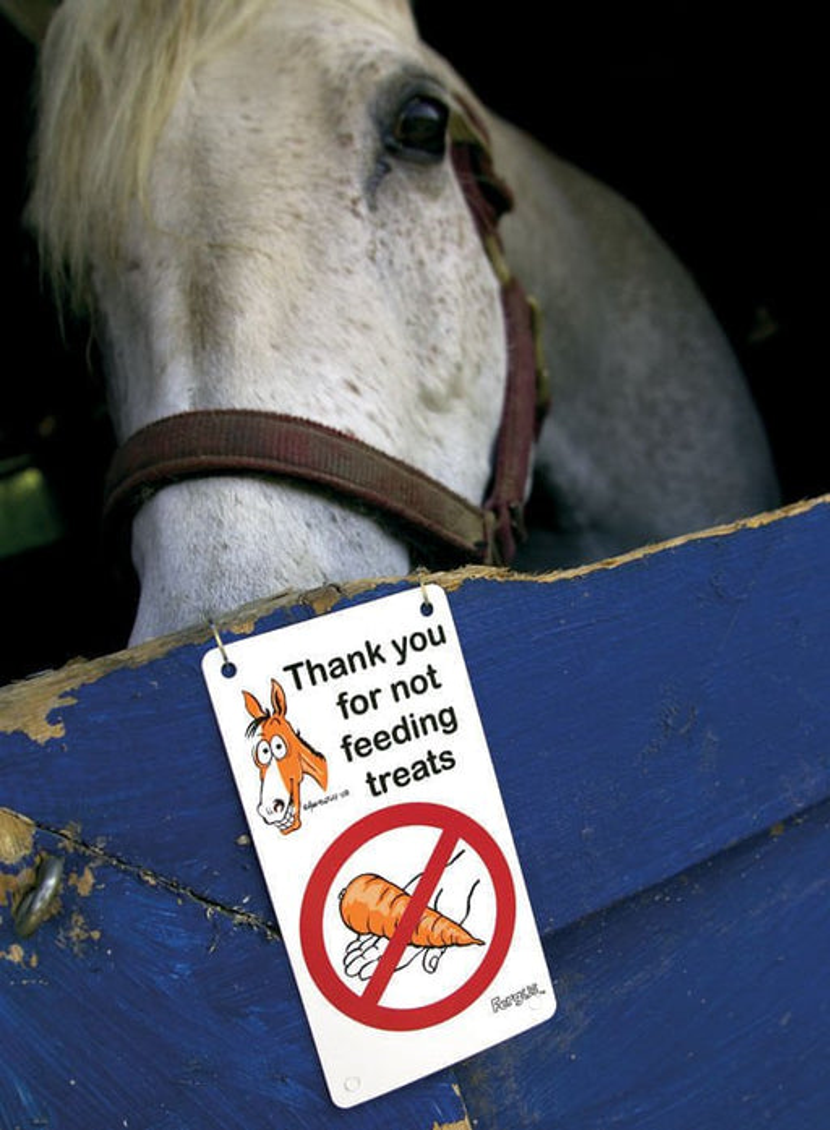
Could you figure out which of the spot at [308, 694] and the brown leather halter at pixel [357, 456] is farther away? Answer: the brown leather halter at pixel [357, 456]
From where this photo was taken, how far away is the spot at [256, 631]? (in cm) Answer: approximately 52.5 cm
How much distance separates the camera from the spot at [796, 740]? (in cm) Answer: approximately 64.2 cm
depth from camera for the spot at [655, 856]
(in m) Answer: approximately 0.602 m
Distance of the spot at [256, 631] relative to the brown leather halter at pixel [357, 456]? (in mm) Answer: approximately 184 mm
